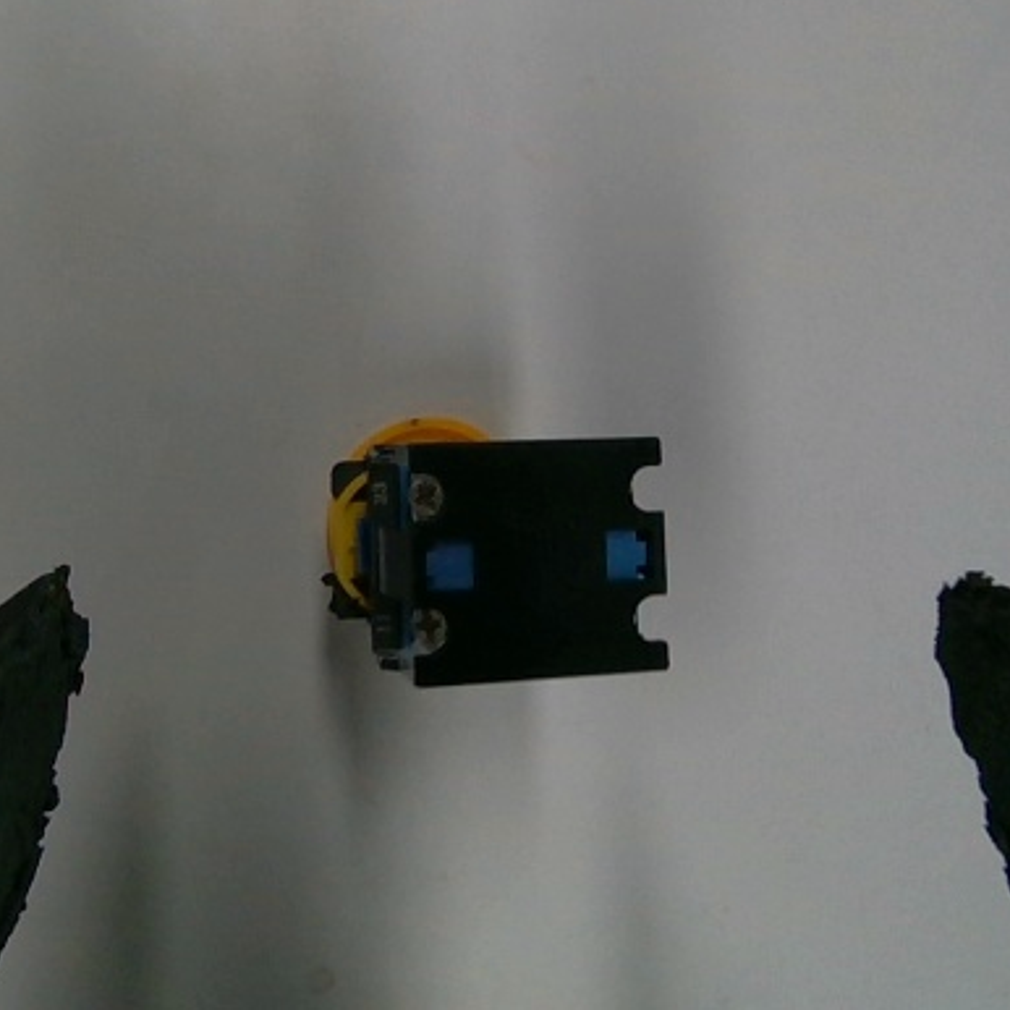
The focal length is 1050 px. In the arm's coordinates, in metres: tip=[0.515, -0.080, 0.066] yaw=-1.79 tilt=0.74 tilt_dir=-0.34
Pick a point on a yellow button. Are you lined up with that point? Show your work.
Yellow button: at (532, 558)
Spot straight below the gripper: (459, 618)
Gap right in the image ≈ 0.009 m
Gap up in the image ≈ 0.007 m
Image right, in the arm's axes = (cos(yaw), sin(yaw)) = (cos(-1.79), sin(-1.79)) = (-0.217, -0.976)
Image up, in the arm's axes = (-sin(yaw), cos(yaw)) = (0.976, -0.217)
Move = gap right * image right + gap up * image up = 0.009 * (-0.217, -0.976) + 0.007 * (0.976, -0.217) = (0.005, -0.010) m
New position = tip + move = (0.515, -0.080) + (0.005, -0.010) = (0.520, -0.090) m
Distance to move = sqrt(0.005^2 + (-0.010)^2) = 0.011 m
Lined up (within 0.02 m)? 0.011 < 0.02, so yes
